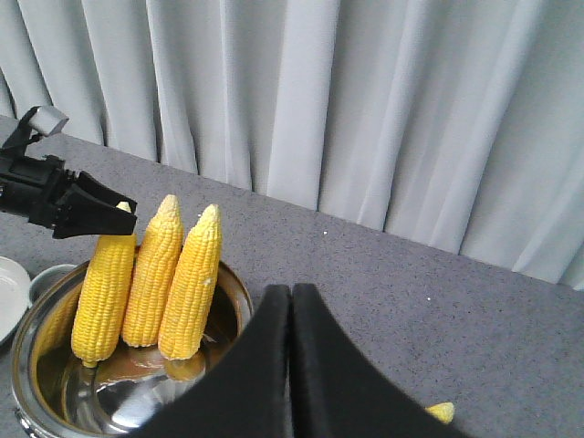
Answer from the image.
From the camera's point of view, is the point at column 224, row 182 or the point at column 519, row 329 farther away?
the point at column 224, row 182

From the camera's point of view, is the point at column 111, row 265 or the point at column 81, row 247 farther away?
the point at column 81, row 247

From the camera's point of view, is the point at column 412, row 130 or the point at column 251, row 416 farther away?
the point at column 412, row 130

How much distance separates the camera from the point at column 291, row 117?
around 28.2 inches

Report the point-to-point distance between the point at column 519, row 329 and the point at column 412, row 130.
around 12.8 inches

